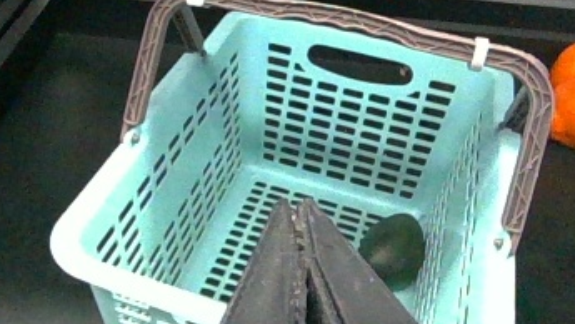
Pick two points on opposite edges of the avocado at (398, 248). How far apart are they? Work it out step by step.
Physical size ≈ 5.7 cm
Edges: (374, 224), (418, 269)
Size in pixels = √((418 - 374)² + (269 - 224)²) = 63 px
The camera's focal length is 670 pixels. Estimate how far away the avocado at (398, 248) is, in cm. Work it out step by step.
Depth = focal length × physical size / size in pixels = 670 × 5.7 / 63 = 60.6 cm
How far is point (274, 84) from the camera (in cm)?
71.8
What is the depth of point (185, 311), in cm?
38.7
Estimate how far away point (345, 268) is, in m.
0.082
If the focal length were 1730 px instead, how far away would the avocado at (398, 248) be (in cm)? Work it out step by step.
Depth = focal length × physical size / size in pixels = 1730 × 5.7 / 63 = 156.5 cm
